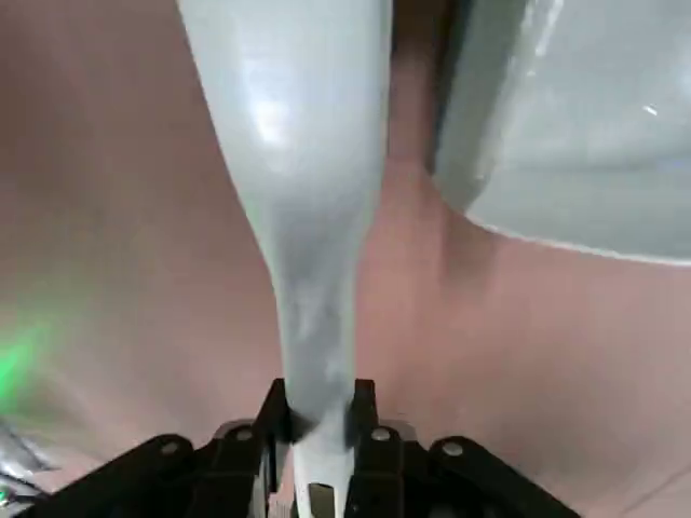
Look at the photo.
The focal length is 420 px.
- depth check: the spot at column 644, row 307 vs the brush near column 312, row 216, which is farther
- The spot at column 644, row 307
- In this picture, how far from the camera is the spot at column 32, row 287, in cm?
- 29.8 cm
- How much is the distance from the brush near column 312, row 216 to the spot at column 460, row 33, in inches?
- 3.9 in
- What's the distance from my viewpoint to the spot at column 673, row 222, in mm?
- 156 mm
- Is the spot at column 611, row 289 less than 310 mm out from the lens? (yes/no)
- Yes
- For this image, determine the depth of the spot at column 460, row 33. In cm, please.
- 14.9 cm
